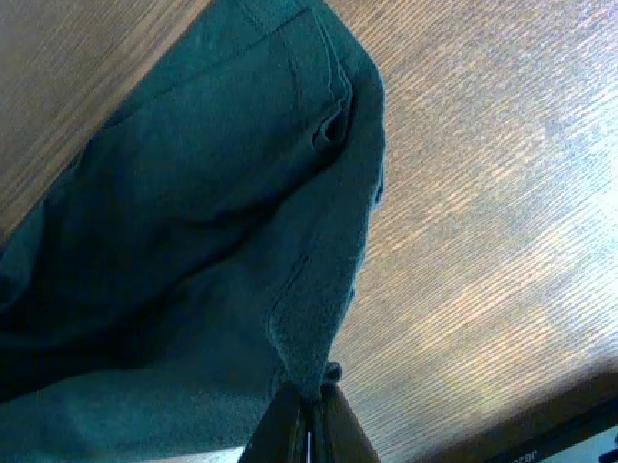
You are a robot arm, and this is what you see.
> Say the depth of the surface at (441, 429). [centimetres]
Depth: 29.2 centimetres.
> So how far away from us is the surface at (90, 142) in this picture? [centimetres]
Approximately 31.9 centimetres.
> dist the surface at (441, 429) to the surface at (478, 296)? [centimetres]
About 9.2 centimetres apart.
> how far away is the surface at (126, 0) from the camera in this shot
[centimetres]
It's roughly 29.3 centimetres from the lens.
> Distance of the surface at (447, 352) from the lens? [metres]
I'd say 0.281 metres.
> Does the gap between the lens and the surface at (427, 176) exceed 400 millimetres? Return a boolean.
False
